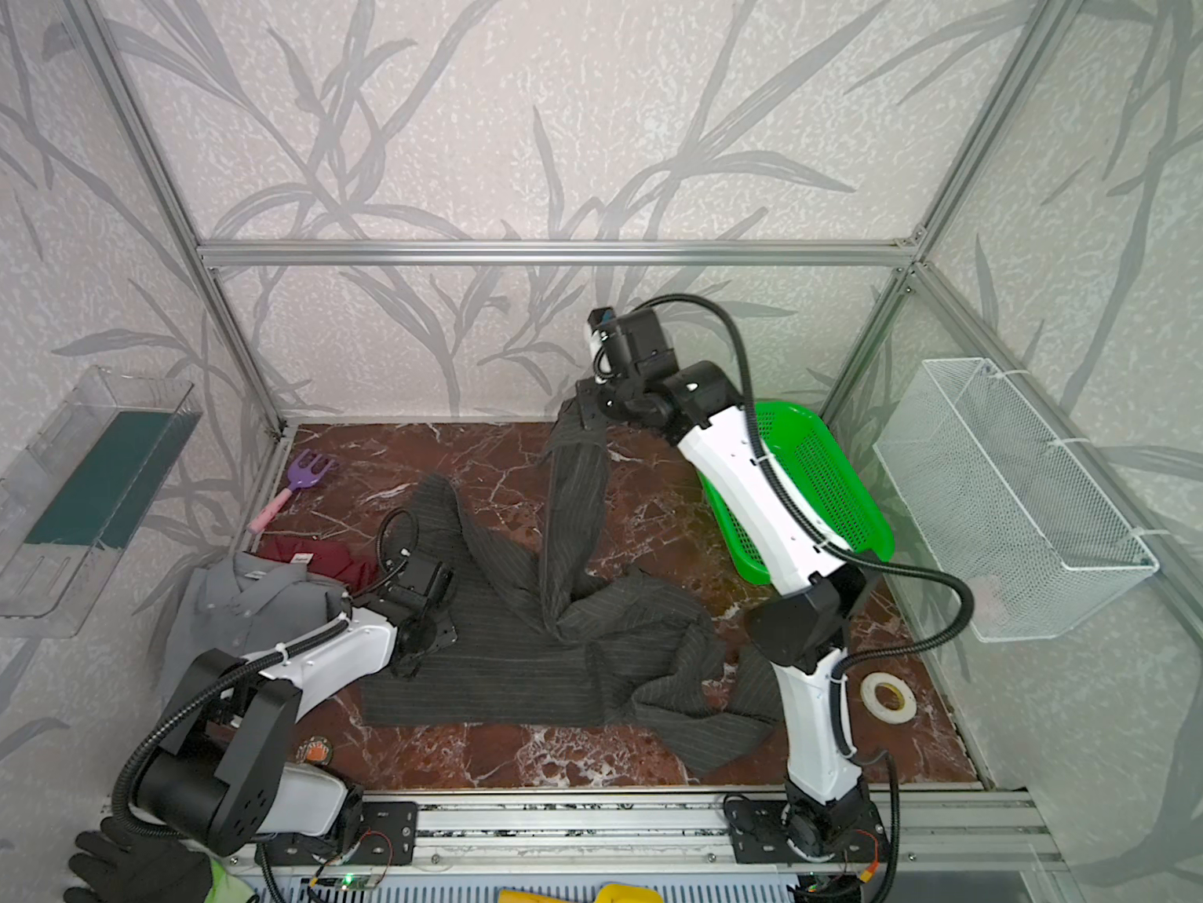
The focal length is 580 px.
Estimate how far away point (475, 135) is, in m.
0.855
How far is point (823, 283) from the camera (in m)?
1.050
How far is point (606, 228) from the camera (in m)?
0.969
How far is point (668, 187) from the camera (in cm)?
91.3
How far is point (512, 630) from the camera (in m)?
0.941
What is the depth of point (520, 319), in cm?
109.6
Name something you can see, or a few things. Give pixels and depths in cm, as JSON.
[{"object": "black green work glove", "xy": [161, 889], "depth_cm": 70.7}, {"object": "small round orange lid", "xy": [313, 749], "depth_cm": 82.4}, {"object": "white wire mesh basket", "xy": [1042, 561], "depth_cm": 62.1}, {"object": "white tape roll", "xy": [873, 681], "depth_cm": 88.4}, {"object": "purple pink toy rake", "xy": [302, 473], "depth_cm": 114.7}, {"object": "maroon folded shirt", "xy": [332, 559], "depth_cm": 101.8}]
